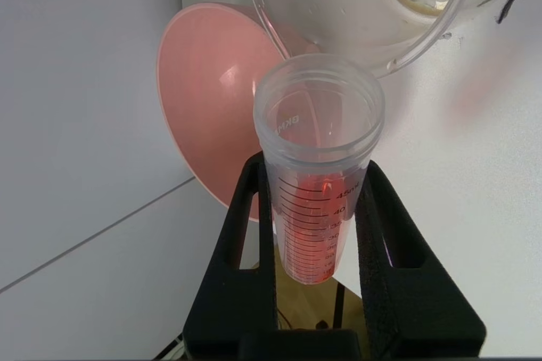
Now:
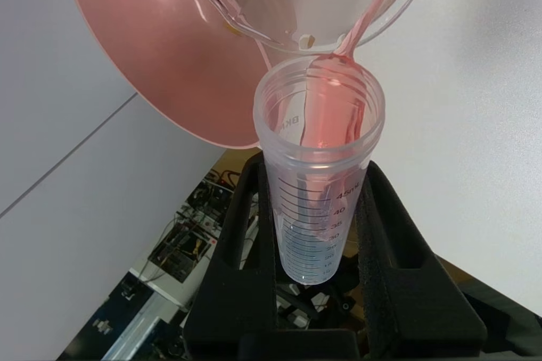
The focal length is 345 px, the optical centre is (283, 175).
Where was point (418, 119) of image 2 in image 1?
[462, 212]
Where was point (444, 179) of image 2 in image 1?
[497, 286]
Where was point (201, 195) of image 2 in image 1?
hidden
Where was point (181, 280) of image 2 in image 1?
out of view
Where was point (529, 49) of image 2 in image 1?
out of view
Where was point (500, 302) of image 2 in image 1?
out of view
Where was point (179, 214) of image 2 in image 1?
hidden
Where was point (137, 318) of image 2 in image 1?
out of view
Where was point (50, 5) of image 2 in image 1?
[133, 93]
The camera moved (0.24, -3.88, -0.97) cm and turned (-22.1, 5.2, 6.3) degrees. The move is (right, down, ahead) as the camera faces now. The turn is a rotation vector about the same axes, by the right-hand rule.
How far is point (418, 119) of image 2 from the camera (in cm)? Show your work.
Match in image 1: (462, 212)
Lens distortion: small
Corrected for the turn = (462, 212) rotated by (22.1, -5.2, -6.3) degrees = (426, 59)
Shift in y = 59 − 119 = -60 px
Pixels from centre = 59 − 175 = -116 px
Depth = (focal length × move down − pixels from centre × move ahead) ÷ shift = (345 × (-3.88) − (-116) × (-0.97)) ÷ (-60) = (-1338.6 − 112.52) ÷ (-60) = -1451.12 ÷ (-60) = 24.2 cm
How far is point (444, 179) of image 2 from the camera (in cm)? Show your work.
Match in image 1: (497, 286)
Lens distortion: small
Corrected for the turn = (497, 286) rotated by (22.1, -5.2, -6.3) degrees = (452, 127)
Shift in y = 127 − 179 = -52 px
Pixels from centre = 127 − 175 = -48 px
Depth = (focal length × move down − pixels from centre × move ahead) ÷ shift = (345 × (-3.88) − (-48) × (-0.97)) ÷ (-52) = (-1338.6 − 46.56) ÷ (-52) = -1385.16 ÷ (-52) = 26.6 cm
